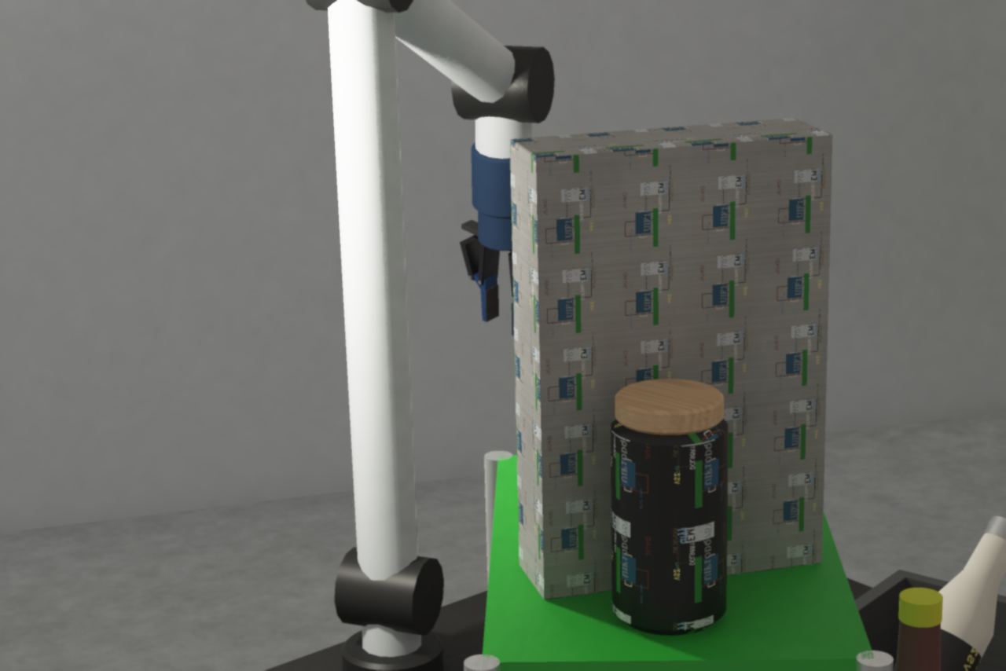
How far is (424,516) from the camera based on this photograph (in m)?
4.17

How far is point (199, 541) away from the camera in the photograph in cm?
406.8

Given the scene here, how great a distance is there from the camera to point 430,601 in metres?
1.94

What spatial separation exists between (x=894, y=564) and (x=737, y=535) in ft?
8.75

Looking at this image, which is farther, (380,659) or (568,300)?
(380,659)

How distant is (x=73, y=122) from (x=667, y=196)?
2912 millimetres

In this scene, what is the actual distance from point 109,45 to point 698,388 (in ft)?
9.58

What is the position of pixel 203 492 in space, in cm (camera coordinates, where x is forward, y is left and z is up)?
(423.4, 63.5, -33.2)

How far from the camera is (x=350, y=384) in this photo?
1.87 metres

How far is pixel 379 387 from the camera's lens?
185.7 centimetres

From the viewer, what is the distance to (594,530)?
1.27 metres

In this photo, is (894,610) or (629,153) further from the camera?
(894,610)

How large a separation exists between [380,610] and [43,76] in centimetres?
228.0

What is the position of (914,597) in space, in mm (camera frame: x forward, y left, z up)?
(1403, -289, -184)

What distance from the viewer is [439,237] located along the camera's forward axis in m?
4.22

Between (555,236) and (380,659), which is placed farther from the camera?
(380,659)

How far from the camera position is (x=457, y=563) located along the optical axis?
154.67 inches
